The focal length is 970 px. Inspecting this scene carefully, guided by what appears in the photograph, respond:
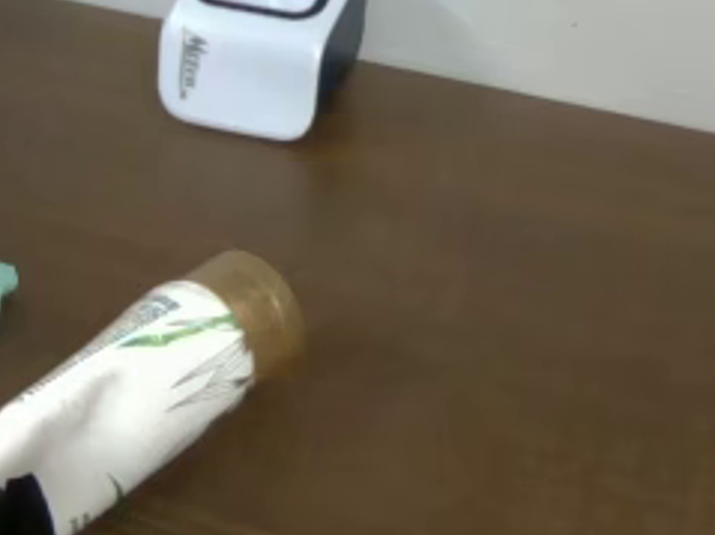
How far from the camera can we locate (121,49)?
0.640 meters

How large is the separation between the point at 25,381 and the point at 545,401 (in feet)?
0.626

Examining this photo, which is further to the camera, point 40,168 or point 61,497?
point 40,168

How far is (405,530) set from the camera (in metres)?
0.320

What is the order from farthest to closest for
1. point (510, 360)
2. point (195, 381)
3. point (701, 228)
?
point (701, 228) → point (510, 360) → point (195, 381)

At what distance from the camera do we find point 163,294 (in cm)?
33.4

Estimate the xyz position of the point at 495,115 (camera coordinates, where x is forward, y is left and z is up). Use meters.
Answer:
(0.589, -0.086, 0.094)

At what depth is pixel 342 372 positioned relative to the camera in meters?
0.385

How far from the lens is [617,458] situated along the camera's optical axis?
1.145 feet

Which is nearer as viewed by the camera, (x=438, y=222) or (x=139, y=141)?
(x=438, y=222)

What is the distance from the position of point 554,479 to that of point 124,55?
0.417m

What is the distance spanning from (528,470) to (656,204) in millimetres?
222

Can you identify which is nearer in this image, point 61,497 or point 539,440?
point 61,497

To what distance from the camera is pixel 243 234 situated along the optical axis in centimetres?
46.3

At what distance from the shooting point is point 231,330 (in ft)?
1.100

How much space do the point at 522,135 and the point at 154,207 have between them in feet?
0.710

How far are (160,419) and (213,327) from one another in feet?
0.111

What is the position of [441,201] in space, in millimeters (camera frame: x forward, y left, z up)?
(500, -44, 34)

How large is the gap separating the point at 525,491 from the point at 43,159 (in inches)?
12.11

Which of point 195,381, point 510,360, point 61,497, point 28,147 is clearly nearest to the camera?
point 61,497

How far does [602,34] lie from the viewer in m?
0.584

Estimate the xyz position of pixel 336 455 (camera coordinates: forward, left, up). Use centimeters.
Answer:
(34.6, 0.6, -6.5)

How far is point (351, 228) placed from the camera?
47.3cm
